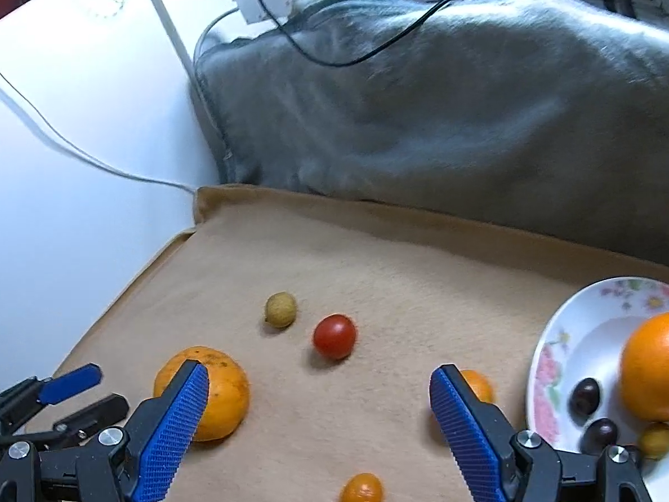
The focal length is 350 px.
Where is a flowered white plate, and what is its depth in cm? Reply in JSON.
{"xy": [581, 343], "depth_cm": 17.4}
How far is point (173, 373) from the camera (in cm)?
22.3
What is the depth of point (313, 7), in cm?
22.7
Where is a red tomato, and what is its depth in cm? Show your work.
Position in the image: (334, 336)
Edges: (327, 357), (342, 315)
Size in pixels = √((342 − 327)² + (357 − 315)²) = 45 px
Real size ≈ 3.2 cm
Depth = focal length × real size ÷ size in pixels = 350 × 3.2 ÷ 45 = 24.9 cm
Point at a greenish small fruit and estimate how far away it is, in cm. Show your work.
Position in the image: (281, 307)
Edges: (281, 292), (281, 328)
Size in pixels = 328 − 292 = 36 px
Real size ≈ 3.0 cm
Depth = focal length × real size ÷ size in pixels = 350 × 3.0 ÷ 36 = 29.2 cm
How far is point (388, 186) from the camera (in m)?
0.29
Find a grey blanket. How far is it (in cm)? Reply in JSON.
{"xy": [540, 111], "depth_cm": 16.9}
